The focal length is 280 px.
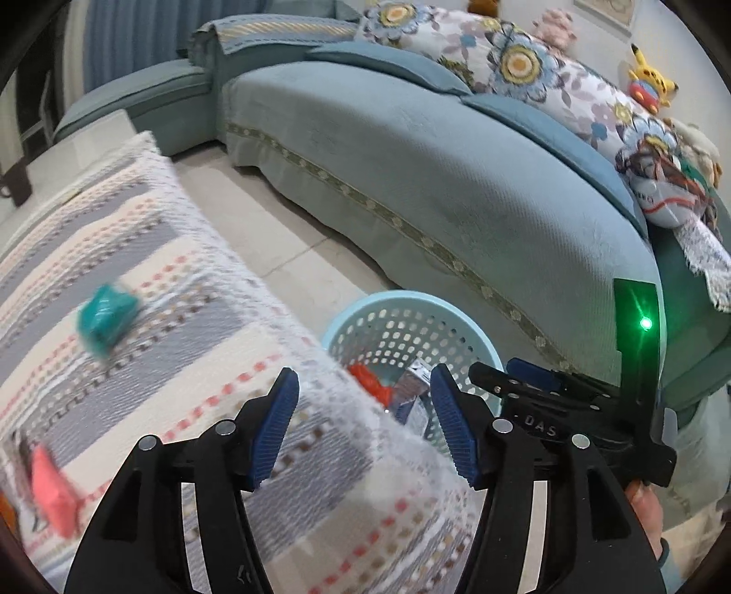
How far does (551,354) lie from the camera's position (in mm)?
504

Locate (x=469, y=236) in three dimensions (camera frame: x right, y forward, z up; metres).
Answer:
(0.202, 0.513, 0.129)

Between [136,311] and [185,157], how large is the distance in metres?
1.25

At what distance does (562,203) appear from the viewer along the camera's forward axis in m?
0.42

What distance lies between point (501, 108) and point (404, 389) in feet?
2.60

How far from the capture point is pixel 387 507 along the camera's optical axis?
0.13 metres

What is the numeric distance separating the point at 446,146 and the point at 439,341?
359mm

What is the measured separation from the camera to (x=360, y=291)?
2.404ft

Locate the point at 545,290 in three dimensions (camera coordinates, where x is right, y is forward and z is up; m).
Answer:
(0.337, 0.452, 0.023)

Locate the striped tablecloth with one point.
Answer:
(183, 320)

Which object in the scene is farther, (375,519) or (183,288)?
(183,288)

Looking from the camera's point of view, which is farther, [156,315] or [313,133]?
[313,133]

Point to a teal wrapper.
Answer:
(106, 314)

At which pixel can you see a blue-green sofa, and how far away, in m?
[434, 173], 0.481 m

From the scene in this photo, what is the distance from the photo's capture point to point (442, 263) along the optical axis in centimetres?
59.5

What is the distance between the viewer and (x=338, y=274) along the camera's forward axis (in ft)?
2.46

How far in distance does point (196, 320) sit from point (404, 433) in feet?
0.53

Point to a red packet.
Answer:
[53,491]

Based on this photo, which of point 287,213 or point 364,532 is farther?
point 287,213

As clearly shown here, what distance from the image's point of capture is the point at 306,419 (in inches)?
6.01

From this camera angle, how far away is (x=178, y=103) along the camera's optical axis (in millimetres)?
724
